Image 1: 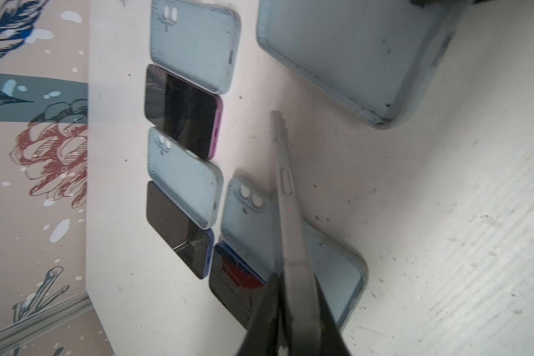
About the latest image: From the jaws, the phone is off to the left as seen in the photo.
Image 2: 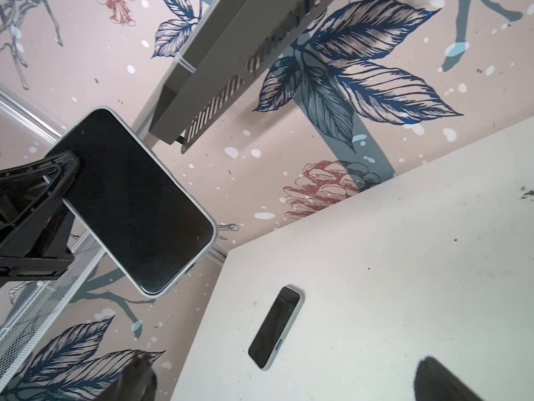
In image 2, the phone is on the left.
